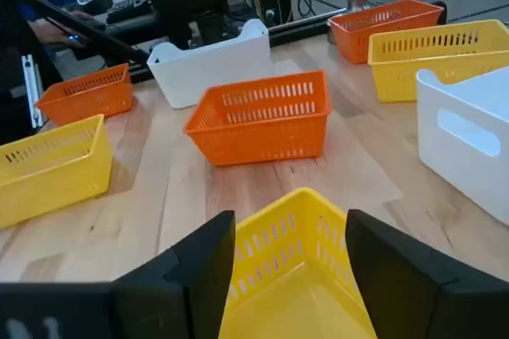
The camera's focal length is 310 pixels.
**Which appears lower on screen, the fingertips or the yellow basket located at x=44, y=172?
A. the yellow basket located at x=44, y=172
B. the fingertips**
B.

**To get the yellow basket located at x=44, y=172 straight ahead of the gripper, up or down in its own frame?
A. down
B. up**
A.

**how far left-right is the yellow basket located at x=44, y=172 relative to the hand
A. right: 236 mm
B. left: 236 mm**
B.

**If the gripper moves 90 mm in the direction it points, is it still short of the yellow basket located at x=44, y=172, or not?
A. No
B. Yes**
B.

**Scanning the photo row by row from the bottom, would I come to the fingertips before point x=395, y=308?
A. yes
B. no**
B.

